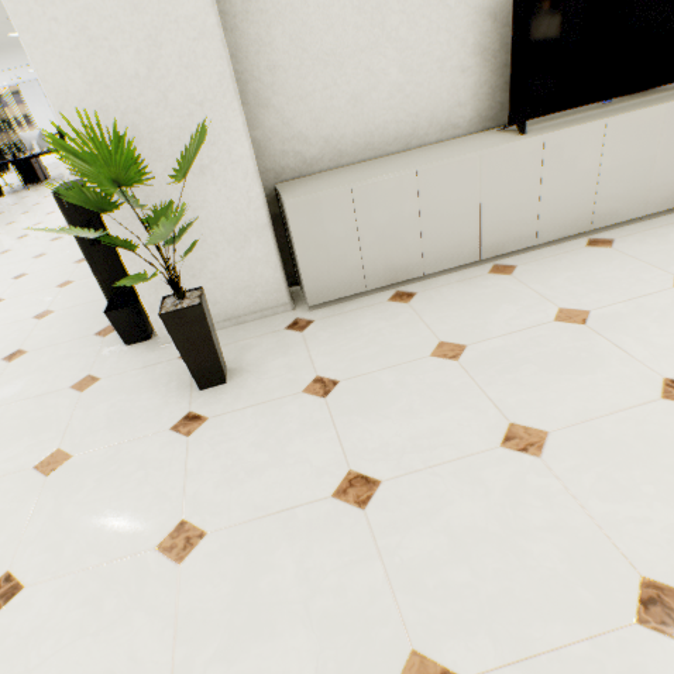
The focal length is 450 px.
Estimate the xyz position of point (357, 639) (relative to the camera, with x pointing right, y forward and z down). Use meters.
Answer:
(0.06, 1.37, 0.95)

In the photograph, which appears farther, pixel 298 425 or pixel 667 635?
pixel 298 425

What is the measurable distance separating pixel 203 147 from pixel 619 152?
2.77 metres

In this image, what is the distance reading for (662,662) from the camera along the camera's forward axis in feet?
3.98

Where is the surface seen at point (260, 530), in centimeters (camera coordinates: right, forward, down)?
(-31, 176, 78)

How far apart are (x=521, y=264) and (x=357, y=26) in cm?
190

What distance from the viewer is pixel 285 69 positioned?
9.76ft

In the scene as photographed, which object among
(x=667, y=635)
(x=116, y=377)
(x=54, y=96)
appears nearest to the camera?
(x=667, y=635)

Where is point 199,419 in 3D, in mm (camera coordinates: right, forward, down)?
(-762, 2432, 459)

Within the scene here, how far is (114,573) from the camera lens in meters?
1.70

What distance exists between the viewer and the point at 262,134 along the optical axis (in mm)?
3118

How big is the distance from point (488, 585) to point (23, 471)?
2336mm

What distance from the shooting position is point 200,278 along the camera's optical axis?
3.08m

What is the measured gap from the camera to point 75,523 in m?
1.94

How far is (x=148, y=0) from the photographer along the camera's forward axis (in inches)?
92.1

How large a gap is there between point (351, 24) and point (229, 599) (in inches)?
128

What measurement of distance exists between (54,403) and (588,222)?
12.9 ft

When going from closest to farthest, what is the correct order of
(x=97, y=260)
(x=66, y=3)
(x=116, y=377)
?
(x=66, y=3)
(x=116, y=377)
(x=97, y=260)

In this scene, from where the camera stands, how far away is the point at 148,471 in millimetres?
2151

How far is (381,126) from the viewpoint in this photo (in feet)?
10.8

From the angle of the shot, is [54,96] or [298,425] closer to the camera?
[298,425]

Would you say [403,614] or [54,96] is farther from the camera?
[54,96]

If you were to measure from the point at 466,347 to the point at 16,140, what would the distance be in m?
100
